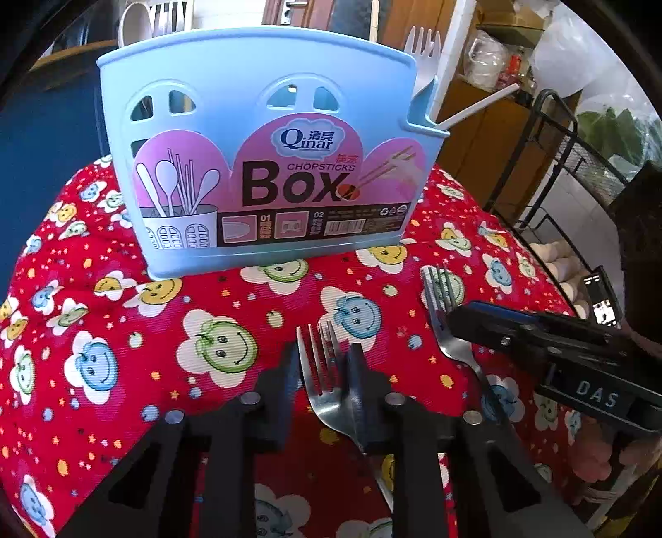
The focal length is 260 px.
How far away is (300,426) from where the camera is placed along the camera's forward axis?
0.101 metres

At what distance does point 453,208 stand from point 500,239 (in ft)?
0.231

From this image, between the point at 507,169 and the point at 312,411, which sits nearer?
the point at 312,411

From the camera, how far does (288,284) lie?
0.454ft

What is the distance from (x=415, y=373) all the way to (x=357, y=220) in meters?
0.095

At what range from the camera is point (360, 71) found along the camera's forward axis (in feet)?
0.260

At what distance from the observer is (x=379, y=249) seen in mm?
174

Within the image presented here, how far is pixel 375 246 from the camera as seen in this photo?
17.9 cm

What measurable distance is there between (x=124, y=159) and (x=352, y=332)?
0.479ft

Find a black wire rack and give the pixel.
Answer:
(579, 157)

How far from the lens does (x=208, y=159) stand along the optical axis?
0.093 m

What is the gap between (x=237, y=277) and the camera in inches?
5.27

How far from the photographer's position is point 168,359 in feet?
0.332

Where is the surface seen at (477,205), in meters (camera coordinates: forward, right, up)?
(0.302, 0.213, 0.110)

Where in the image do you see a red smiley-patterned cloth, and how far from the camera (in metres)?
[124,331], 0.099 metres

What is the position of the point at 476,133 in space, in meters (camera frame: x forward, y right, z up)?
(0.735, 0.584, 0.580)

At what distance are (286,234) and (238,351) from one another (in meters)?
0.069

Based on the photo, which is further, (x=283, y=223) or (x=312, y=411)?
(x=283, y=223)

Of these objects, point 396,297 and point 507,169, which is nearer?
point 396,297
